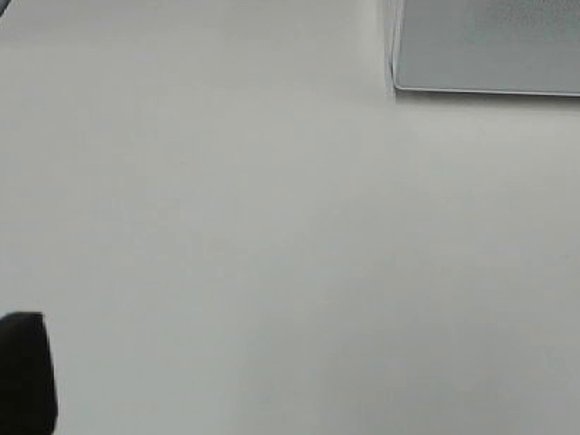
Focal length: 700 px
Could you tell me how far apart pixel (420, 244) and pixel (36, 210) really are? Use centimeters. 25.3 centimeters.
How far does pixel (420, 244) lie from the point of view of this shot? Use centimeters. 44.6 centimeters.
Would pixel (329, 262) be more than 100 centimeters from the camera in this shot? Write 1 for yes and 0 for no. 0
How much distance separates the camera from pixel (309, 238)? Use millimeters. 451 millimeters.
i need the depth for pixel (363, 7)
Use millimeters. 616 millimeters.
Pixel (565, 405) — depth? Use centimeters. 37.4 centimeters.
